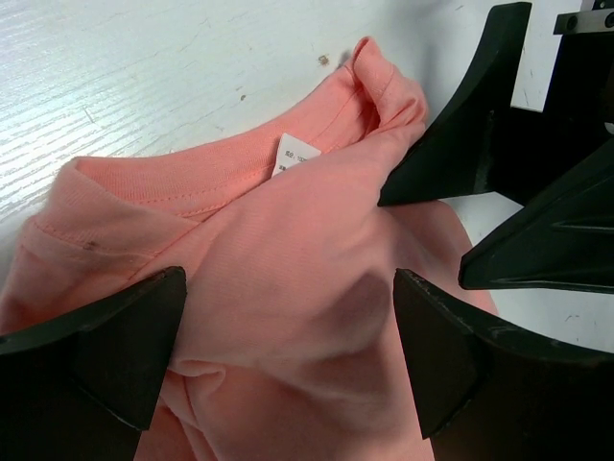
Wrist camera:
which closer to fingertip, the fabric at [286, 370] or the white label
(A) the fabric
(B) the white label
A
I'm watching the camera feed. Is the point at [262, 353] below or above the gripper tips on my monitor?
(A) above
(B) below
B
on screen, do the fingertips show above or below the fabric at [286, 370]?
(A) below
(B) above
B
